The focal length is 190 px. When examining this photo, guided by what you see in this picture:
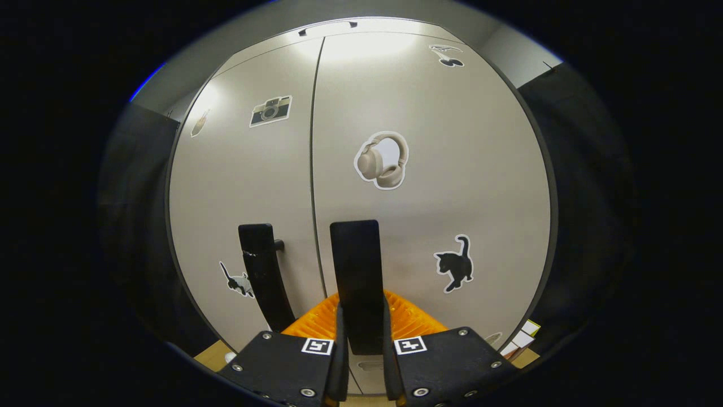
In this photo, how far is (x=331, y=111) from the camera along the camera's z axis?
0.147 m

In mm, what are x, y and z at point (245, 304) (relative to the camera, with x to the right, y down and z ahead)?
(-138, 129, 151)

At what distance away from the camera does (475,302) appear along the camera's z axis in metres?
0.142

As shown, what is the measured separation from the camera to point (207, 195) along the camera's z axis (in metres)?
0.153

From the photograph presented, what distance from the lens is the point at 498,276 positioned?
0.140 metres

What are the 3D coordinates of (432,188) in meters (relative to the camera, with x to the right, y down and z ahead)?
(0.058, -0.019, 0.143)

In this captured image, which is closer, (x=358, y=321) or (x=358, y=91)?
(x=358, y=321)

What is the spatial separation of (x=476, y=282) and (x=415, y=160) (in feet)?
0.487

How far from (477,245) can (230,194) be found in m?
0.250

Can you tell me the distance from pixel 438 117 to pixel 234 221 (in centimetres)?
23.3

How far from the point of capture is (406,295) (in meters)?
0.145

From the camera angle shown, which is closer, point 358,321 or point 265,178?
point 358,321

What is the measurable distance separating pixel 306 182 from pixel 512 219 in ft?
0.670

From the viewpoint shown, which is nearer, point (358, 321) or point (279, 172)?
point (358, 321)

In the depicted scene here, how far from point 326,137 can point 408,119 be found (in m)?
0.077

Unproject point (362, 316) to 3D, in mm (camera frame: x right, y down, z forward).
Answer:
(0, 87, 107)

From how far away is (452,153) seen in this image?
0.143m

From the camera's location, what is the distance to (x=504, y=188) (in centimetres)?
14.0

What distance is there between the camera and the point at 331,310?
0.108 meters

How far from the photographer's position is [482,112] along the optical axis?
141mm

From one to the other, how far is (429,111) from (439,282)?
0.606ft
